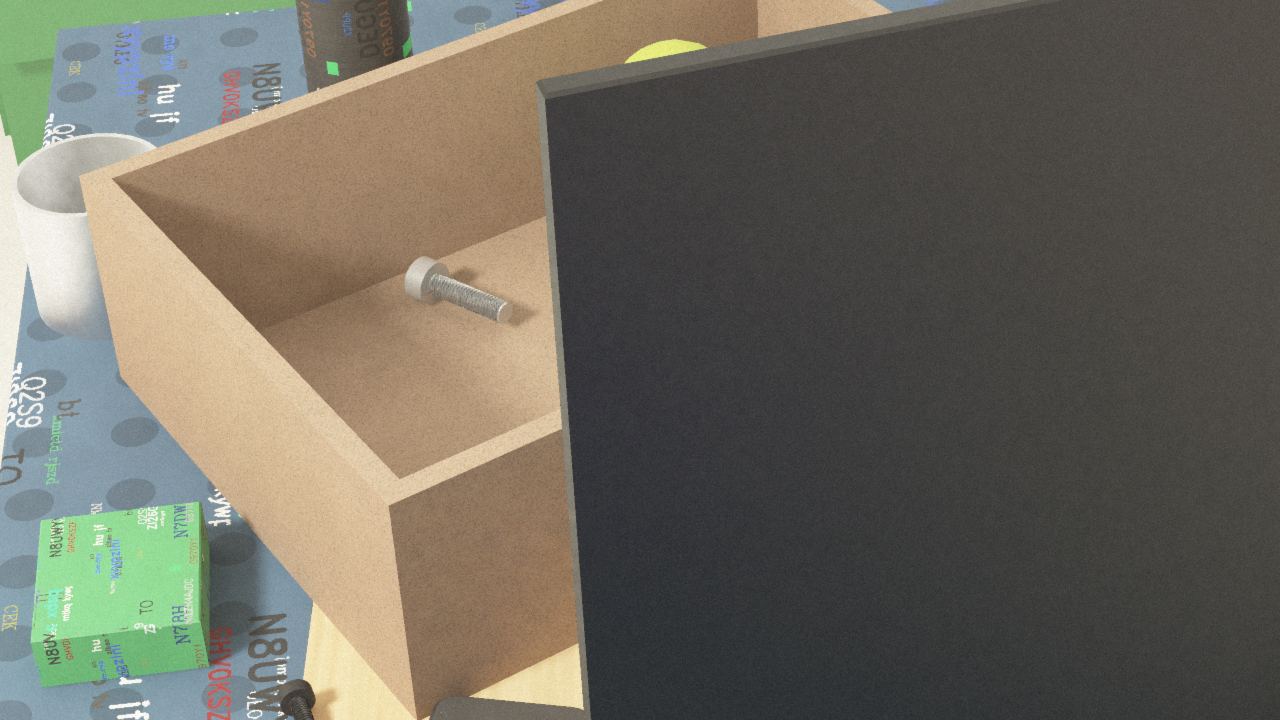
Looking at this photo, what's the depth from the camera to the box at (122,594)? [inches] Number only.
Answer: 43.4
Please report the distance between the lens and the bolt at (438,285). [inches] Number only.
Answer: 50.9
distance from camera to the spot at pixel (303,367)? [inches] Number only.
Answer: 49.9
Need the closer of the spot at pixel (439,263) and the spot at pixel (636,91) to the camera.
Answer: spot at pixel (636,91)
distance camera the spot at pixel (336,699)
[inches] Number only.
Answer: 42.6
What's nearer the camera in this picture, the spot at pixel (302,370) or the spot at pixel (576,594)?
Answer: spot at pixel (576,594)
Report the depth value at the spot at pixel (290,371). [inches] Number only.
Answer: 42.2
